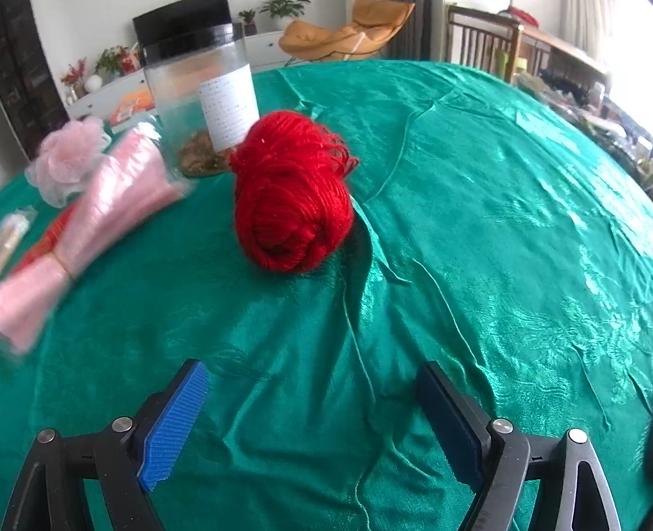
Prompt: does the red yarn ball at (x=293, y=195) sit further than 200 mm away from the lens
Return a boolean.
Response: False

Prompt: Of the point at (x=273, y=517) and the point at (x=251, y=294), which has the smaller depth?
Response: The point at (x=273, y=517)

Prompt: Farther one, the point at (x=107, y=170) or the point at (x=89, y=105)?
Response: The point at (x=89, y=105)

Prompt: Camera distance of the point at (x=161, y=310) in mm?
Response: 141 mm

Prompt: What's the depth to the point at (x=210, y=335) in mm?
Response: 131 mm

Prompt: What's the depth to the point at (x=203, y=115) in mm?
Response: 183 mm

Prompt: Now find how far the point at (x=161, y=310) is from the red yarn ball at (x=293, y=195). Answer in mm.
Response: 93 mm

